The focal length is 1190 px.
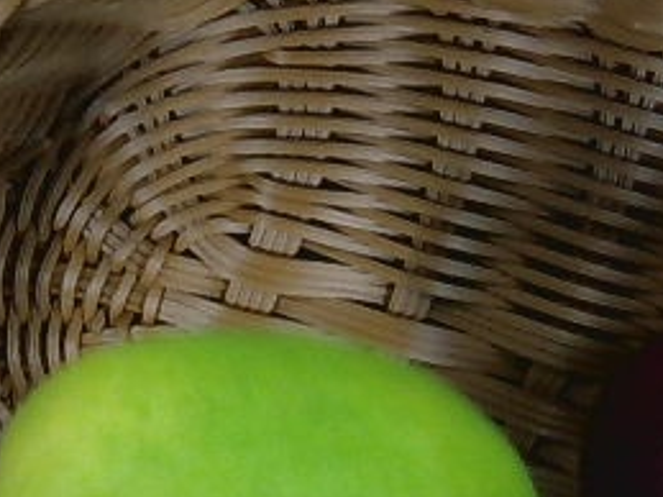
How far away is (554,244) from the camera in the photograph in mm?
266

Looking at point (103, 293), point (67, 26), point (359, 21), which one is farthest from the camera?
point (103, 293)

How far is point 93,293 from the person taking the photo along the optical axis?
26.6cm

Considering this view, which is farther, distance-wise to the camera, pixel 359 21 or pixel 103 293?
pixel 103 293

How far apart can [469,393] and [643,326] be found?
4.0 centimetres

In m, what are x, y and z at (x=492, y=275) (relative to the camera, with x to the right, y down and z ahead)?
(0.034, 0.005, 0.266)

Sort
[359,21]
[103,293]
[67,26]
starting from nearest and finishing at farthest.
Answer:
[67,26] < [359,21] < [103,293]

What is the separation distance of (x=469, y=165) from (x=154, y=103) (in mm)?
68

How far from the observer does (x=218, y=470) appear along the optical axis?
0.145 meters

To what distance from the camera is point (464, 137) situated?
0.255m

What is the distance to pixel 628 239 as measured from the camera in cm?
26.4

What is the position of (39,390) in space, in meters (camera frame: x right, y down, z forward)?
(-0.041, 0.020, 0.165)

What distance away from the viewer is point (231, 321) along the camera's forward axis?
10.62 inches

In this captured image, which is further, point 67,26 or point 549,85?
point 549,85

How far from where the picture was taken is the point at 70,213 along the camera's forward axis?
10.20 inches

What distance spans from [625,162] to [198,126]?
0.293ft

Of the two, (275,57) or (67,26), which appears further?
(275,57)

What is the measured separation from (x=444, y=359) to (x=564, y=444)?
0.111 feet

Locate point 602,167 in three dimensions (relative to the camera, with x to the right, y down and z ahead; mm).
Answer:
(56, -17, 258)

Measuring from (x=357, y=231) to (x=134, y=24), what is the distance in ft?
0.223

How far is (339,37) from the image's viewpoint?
0.807 feet

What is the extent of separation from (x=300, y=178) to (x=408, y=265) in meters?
0.031

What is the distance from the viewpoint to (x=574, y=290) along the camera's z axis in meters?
0.267
